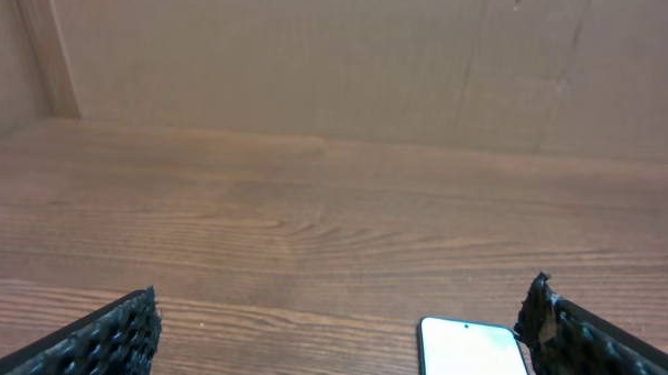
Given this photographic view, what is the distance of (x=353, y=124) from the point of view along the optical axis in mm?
609

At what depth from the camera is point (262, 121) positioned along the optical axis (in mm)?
615

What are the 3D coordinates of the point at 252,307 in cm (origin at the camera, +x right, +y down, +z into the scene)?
(-6.9, 10.1, 30.2)

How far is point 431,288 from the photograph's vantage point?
0.33 m

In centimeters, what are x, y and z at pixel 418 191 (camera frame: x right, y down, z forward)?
(11.3, 0.6, 48.0)

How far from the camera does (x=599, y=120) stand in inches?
22.96

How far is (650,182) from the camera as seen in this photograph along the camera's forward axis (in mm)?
534

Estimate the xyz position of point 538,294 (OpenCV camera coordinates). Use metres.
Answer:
(0.050, 0.026, 0.088)

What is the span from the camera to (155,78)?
590 millimetres

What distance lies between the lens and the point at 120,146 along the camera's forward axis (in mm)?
552

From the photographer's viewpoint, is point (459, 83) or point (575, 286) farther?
point (459, 83)

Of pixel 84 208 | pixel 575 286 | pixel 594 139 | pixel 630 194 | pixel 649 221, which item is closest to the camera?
pixel 575 286

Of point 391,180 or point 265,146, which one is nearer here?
point 391,180

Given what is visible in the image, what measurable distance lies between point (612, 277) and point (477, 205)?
0.15 meters

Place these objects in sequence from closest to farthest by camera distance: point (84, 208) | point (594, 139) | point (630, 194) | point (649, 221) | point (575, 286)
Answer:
1. point (575, 286)
2. point (84, 208)
3. point (649, 221)
4. point (630, 194)
5. point (594, 139)

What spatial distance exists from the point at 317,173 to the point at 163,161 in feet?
0.75

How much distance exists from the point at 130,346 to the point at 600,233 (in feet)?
1.61

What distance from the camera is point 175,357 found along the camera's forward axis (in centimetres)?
25.9

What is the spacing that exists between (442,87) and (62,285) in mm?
548

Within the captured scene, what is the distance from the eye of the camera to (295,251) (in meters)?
0.37

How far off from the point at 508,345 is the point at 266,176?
0.34 metres

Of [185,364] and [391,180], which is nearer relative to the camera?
[185,364]

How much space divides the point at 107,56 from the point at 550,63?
0.71 m
